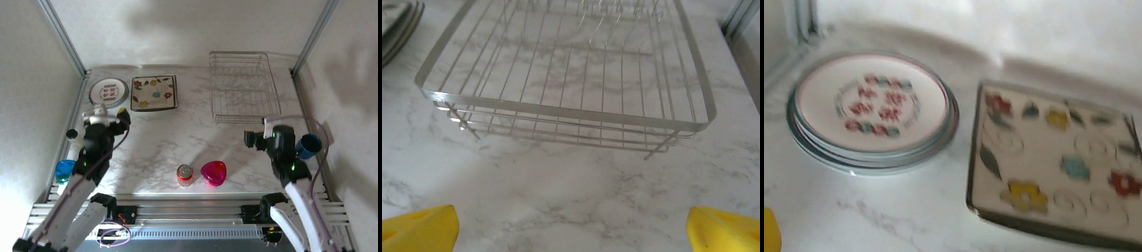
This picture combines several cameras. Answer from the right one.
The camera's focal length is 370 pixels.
- How much more must the gripper move forward for its fingers to be level with the square floral plate at 1062,167?
1) 261 mm
2) 463 mm
- 1
- With respect to the gripper, is the square floral plate at 1062,167 located on the left or on the right?
1) left
2) right
- 2
